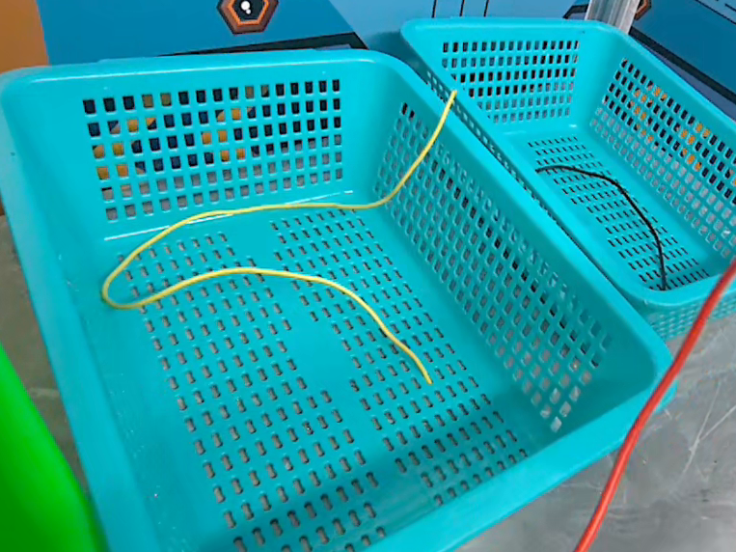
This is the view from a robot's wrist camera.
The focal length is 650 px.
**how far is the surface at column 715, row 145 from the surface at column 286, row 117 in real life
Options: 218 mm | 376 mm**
376 mm

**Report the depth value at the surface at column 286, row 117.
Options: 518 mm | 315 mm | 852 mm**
518 mm

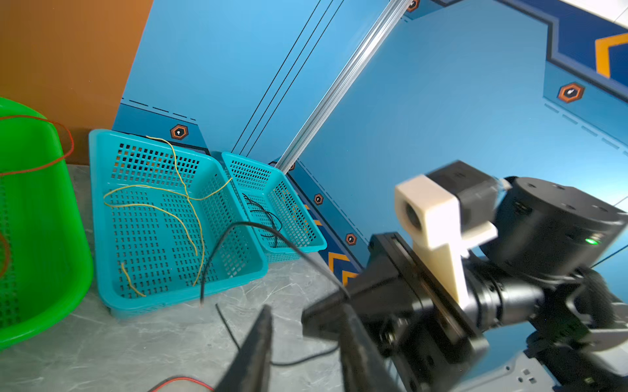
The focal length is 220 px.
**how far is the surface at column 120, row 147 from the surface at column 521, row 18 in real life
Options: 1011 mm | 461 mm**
1011 mm

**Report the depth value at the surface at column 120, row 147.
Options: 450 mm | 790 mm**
450 mm

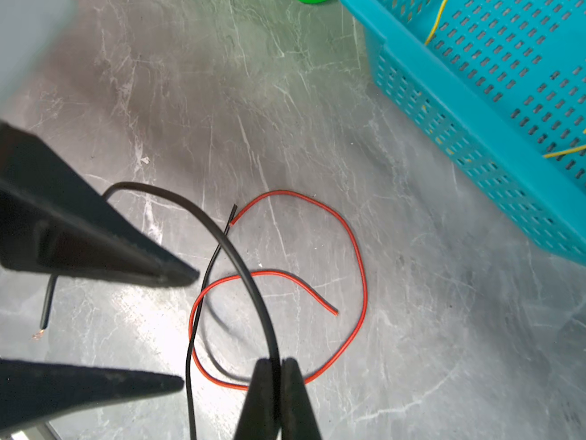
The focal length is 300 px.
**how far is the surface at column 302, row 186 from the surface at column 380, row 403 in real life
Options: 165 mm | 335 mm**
165 mm

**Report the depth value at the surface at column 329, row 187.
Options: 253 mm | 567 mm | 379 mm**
253 mm

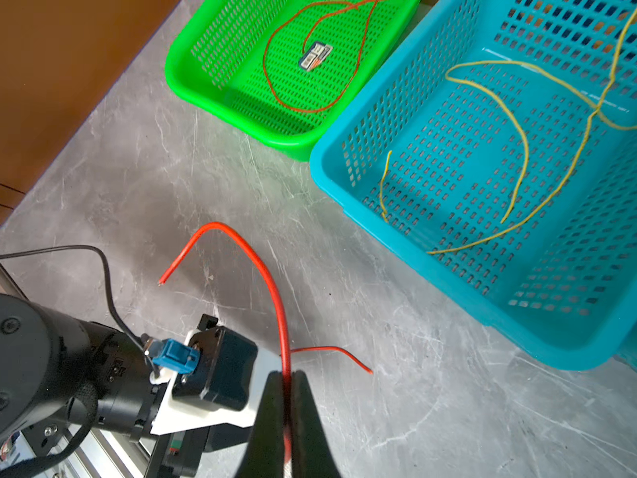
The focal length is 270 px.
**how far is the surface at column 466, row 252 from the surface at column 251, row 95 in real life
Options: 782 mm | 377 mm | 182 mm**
377 mm

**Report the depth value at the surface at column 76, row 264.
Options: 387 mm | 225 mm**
387 mm

